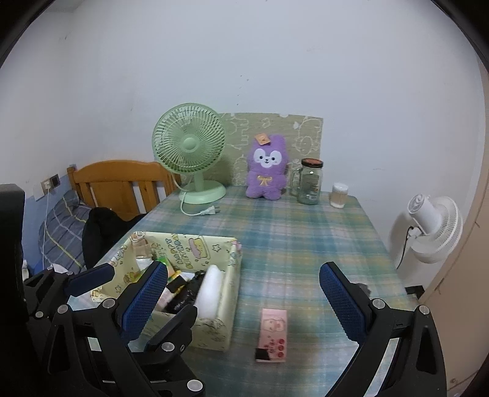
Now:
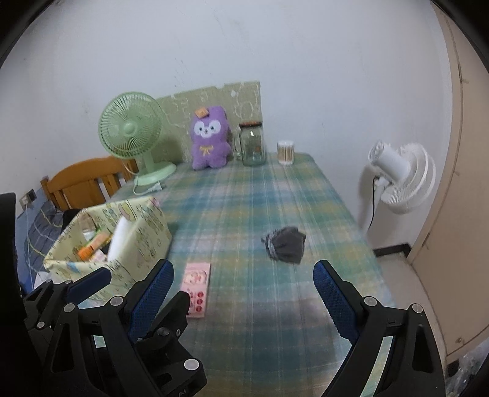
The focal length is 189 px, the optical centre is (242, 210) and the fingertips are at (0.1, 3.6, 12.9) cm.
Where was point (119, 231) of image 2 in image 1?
[212, 283]
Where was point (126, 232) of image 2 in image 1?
[219, 285]
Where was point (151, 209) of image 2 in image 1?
[236, 254]
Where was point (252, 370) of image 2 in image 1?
out of view
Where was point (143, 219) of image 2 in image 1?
[232, 268]
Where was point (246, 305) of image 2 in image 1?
[319, 349]
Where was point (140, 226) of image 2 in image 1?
[232, 277]
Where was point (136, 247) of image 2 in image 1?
[230, 301]
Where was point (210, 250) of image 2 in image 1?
[282, 296]
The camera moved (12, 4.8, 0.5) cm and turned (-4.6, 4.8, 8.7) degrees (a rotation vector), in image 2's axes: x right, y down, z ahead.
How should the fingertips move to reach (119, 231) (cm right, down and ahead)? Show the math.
Same point in image 1: (212, 283)
Lens distortion: too large to triangulate
Depth ≈ 20.8 cm
Right of the camera ≈ -16.1 cm
Down from the camera ≈ 2.8 cm
Offset = (right, down, depth) - fingertips = (-16.1, 2.8, 20.8) - (0.1, 3.6, 12.9) = (-16.2, -0.8, 7.9) cm
Would closing now pinch that exact spot? no
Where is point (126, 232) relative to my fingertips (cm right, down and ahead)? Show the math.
Same point in image 1: (219, 285)
Lens distortion: too large to triangulate
Depth ≈ 21.2 cm
Right of the camera ≈ -15.3 cm
Down from the camera ≈ 2.9 cm
Offset = (right, down, depth) - fingertips = (-15.3, 2.9, 21.2) - (0.1, 3.6, 12.9) = (-15.4, -0.7, 8.3) cm
Would closing now pinch that exact spot? no
